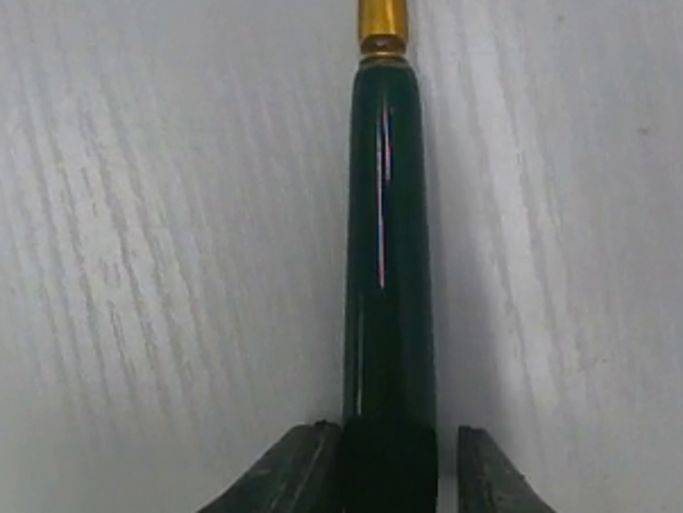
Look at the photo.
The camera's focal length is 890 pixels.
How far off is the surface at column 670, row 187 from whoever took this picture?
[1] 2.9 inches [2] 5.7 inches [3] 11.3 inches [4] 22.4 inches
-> 2
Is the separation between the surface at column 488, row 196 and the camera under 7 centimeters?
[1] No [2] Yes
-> 1
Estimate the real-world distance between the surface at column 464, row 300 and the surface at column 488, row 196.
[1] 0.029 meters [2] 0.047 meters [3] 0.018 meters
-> 3
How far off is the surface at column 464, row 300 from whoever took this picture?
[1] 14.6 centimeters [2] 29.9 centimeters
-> 1
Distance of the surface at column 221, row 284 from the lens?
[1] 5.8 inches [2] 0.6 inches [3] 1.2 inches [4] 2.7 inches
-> 1
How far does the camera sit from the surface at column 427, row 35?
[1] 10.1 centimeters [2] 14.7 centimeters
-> 2
